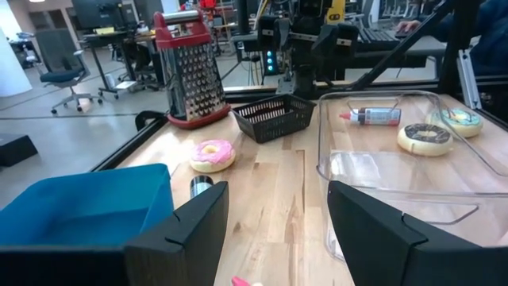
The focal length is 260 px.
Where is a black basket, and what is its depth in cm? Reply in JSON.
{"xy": [288, 119], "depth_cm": 52.2}
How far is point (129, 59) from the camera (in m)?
4.037
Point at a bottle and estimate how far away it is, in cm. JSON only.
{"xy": [367, 115], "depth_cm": 53.2}
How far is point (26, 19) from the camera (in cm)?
423.6
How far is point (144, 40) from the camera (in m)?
3.942
